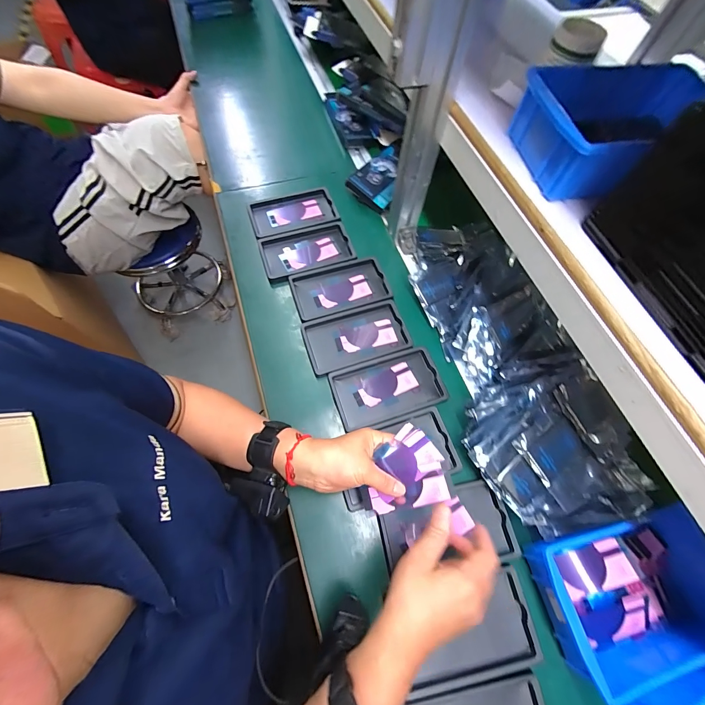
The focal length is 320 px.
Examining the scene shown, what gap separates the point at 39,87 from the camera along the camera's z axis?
0.677 m

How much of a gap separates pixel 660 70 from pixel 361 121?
1.721ft

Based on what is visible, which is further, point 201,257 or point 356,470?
point 201,257

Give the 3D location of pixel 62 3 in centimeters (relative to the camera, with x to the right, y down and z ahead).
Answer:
(-88.0, -106.0, 98.5)

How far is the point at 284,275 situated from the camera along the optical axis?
21.82 inches

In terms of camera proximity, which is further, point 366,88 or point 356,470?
point 366,88

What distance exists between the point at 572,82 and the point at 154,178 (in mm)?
796

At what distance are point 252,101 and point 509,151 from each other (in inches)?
26.36

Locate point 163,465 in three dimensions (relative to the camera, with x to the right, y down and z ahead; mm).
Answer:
(-154, 92, 264)

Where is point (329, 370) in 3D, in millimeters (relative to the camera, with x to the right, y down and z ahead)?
(-35, 27, 488)

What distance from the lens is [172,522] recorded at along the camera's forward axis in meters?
0.245

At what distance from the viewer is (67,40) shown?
4.571 ft

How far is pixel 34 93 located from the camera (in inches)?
26.95

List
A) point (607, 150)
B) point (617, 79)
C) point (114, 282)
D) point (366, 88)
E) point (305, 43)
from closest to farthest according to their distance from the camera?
point (607, 150)
point (617, 79)
point (366, 88)
point (305, 43)
point (114, 282)

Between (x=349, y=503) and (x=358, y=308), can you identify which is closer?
(x=349, y=503)

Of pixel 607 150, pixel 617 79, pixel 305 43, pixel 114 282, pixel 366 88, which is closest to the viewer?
pixel 607 150

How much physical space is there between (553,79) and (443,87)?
0.121 meters

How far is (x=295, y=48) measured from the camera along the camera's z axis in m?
0.878

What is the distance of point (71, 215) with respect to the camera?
0.754 meters

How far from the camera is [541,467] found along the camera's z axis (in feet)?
1.262

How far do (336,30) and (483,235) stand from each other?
0.656 m

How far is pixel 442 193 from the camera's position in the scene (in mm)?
749

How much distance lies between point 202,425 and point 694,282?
1.608 ft
